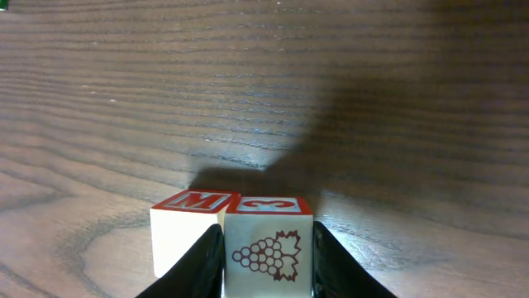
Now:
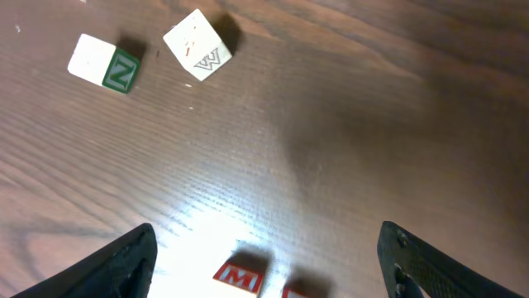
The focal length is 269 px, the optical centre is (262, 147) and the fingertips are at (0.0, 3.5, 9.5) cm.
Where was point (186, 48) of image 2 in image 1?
out of view
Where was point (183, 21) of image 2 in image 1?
out of view
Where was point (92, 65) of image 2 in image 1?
out of view
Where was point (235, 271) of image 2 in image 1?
[195, 195]
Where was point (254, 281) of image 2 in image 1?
[221, 200]
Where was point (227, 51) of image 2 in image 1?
out of view
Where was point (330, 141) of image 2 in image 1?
out of view
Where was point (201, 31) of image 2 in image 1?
out of view
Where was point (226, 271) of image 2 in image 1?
[181, 197]
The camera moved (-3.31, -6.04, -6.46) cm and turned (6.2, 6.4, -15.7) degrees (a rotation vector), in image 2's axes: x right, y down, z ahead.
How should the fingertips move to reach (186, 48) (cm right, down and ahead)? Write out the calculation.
Same point in image 1: out of view, so can't triangulate
Estimated depth ≈ 17.7 cm
Right of the camera = (x - centre x) × depth / focal length = (186 - 262) × 17.7 / 269 = -5.0 cm
Down from the camera = (y - centre y) × depth / focal length = (48 - 147) × 17.7 / 269 = -6.5 cm
Offset = (right, down, depth) - fingertips = (-5.0, -6.5, 17.7) - (0.0, 3.5, 9.5) = (-5.0, -10.0, 8.2) cm
Would the fingertips close on that exact spot? no
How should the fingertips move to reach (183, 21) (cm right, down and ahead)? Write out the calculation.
Same point in image 1: out of view, so can't triangulate
Estimated depth ≈ 17.8 cm
Right of the camera = (x - centre x) × depth / focal length = (183 - 262) × 17.8 / 269 = -5.2 cm
Down from the camera = (y - centre y) × depth / focal length = (21 - 147) × 17.8 / 269 = -8.3 cm
Offset = (right, down, depth) - fingertips = (-5.2, -8.3, 17.8) - (0.0, 3.5, 9.5) = (-5.2, -11.8, 8.3) cm
Would the fingertips close on that exact spot? no
